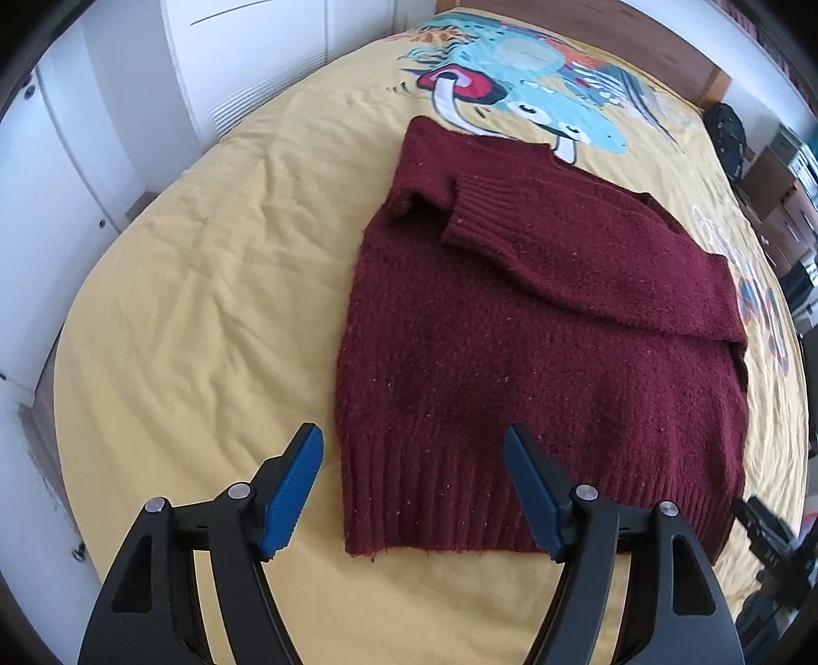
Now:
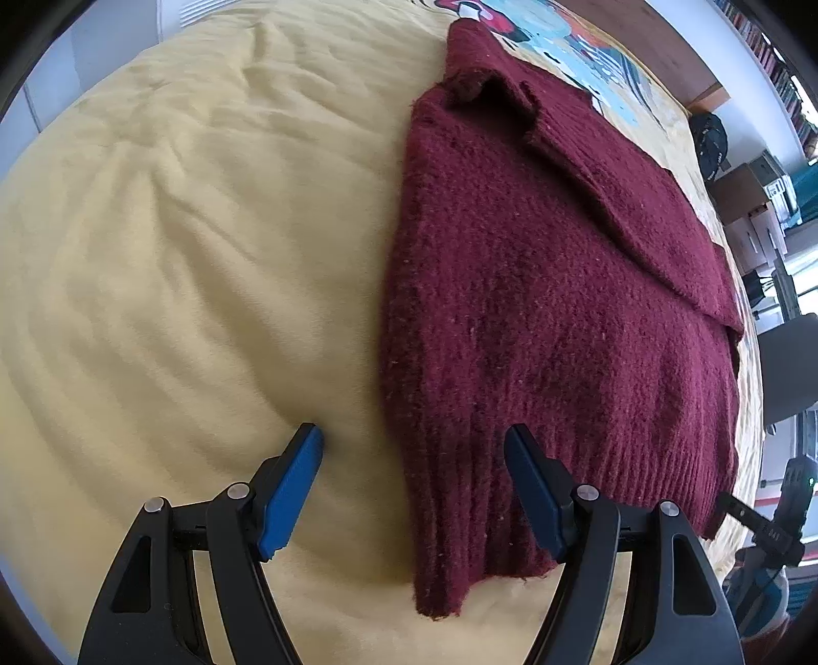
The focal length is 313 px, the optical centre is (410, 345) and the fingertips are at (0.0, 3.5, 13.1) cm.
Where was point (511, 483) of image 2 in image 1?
[415, 479]
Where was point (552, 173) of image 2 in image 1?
[471, 256]
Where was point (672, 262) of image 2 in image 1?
[618, 296]
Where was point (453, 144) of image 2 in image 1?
[384, 260]
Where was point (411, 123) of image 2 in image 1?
[360, 247]
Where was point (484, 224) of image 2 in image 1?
[402, 315]
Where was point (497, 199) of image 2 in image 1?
[415, 294]
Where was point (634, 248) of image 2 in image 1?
[555, 299]
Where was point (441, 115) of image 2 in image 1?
[378, 238]
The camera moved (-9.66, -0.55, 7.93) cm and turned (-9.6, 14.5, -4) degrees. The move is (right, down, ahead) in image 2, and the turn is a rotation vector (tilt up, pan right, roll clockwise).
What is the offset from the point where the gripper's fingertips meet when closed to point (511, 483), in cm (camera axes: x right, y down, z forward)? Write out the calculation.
Same point in image 1: (415, 479)
Lens distortion: noticeable, but triangulation still works here
Without the rotation = (415, 479) rotated by (9.6, -14.5, 4) degrees = (329, 421)
Parallax in x = 329 - 511 = -182 px
Pixels from centre = 329 - 410 = -81 px
Depth = (focal length · move right - pixels from centre · move ahead) / parallax = (313 · (-9.66) - (-81) · 7.93) / (-182) = (-3023.58 - (-642.33)) / (-182) = -2381.25 / (-182) = 13.1 cm
Right of the camera ≈ 4.7 cm
Down from the camera ≈ 6.4 cm
Offset = (right, down, depth) - fingertips = (4.7, 6.4, 13.1) - (0.0, 3.5, 13.1) = (4.7, 2.9, 0.0) cm
Would closing now pinch that exact spot? no
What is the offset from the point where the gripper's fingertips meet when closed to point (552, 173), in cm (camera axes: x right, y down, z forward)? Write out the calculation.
Same point in image 1: (471, 256)
Lens distortion: too large to triangulate
Estimated depth ≈ 16.4 cm
Right of the camera ≈ 9.1 cm
Down from the camera ≈ -11.0 cm
Offset = (right, down, depth) - fingertips = (9.1, -11.0, 16.4) - (0.0, 3.5, 13.1) = (9.1, -14.5, 3.3) cm
Would closing now pinch that exact spot? no
